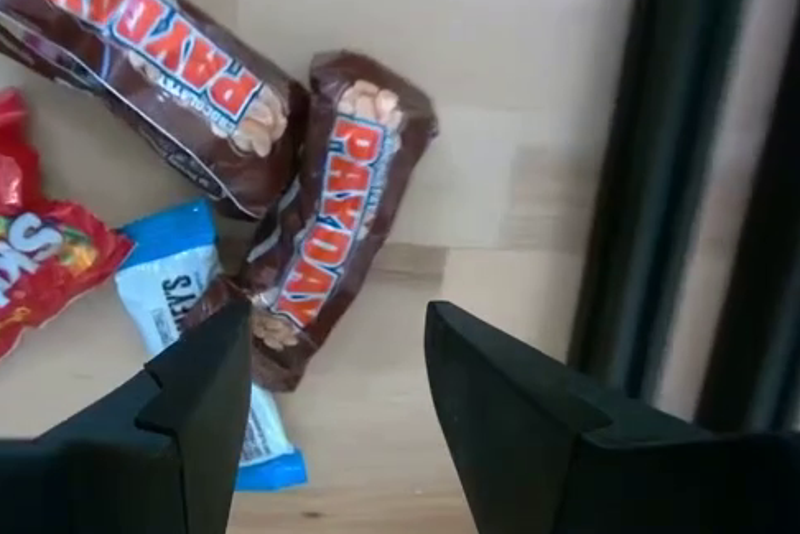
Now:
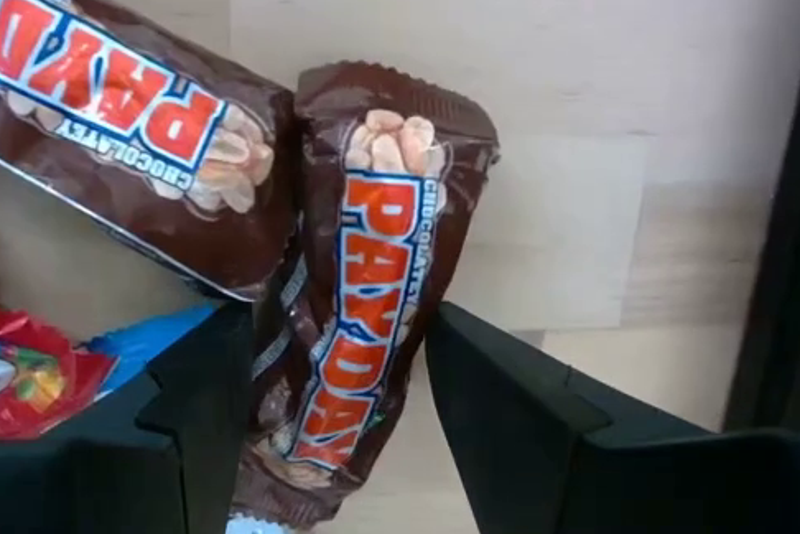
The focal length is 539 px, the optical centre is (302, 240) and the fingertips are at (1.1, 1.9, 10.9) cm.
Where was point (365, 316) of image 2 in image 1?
[337, 212]
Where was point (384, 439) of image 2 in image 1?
[341, 312]
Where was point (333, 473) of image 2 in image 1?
[300, 332]
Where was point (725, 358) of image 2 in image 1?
[574, 276]
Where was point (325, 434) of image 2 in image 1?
[299, 292]
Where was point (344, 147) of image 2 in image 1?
[338, 99]
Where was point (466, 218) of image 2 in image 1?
[413, 163]
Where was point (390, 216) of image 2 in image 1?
[362, 147]
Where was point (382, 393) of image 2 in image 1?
[344, 273]
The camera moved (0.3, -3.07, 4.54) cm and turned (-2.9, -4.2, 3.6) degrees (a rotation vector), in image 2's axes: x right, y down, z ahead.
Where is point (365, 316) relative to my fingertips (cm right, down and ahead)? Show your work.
In image 1: (337, 212)
Lens distortion: small
Without the rotation = (337, 212) rotated by (2.9, 4.2, -3.6) degrees = (374, 181)
Shift in y = 181 - 316 = -135 px
Pixels from centre = 181 - 240 = -59 px
Depth = (focal length · move down - pixels from centre · move ahead) / shift = (539 · (-3.07) - (-59) · 4.54) / (-135) = (-1654.73 - (-267.86)) / (-135) = -1386.87 / (-135) = 10.3 cm
Right of the camera = (x - centre x) · depth / focal length = (365 - 302) · 10.3 / 539 = 1.2 cm
Down from the camera = (y - centre y) · depth / focal length = (316 - 240) · 10.3 / 539 = 1.5 cm
Offset = (right, down, depth) - fingertips = (1.2, 1.5, 10.3) - (1.1, 1.9, 10.9) = (0.1, -0.4, -0.6) cm
Would closing now pinch that exact spot? yes
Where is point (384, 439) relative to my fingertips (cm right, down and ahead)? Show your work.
In image 1: (341, 312)
Lens distortion: small
Without the rotation = (341, 312) rotated by (2.9, 4.2, -3.6) degrees = (384, 281)
Shift in y = 281 - 439 = -158 px
Pixels from centre = 281 - 240 = 41 px
Depth = (focal length · move down - pixels from centre · move ahead) / shift = (539 · (-3.07) - 41 · 4.54) / (-158) = (-1654.73 - 186.14) / (-158) = -1840.87 / (-158) = 11.7 cm
Right of the camera = (x - centre x) · depth / focal length = (384 - 302) · 11.7 / 539 = 1.8 cm
Down from the camera = (y - centre y) · depth / focal length = (439 - 240) · 11.7 / 539 = 4.3 cm
Offset = (right, down, depth) - fingertips = (1.8, 4.3, 11.7) - (1.1, 1.9, 10.9) = (0.7, 2.4, 0.8) cm
Would closing now pinch that exact spot? no
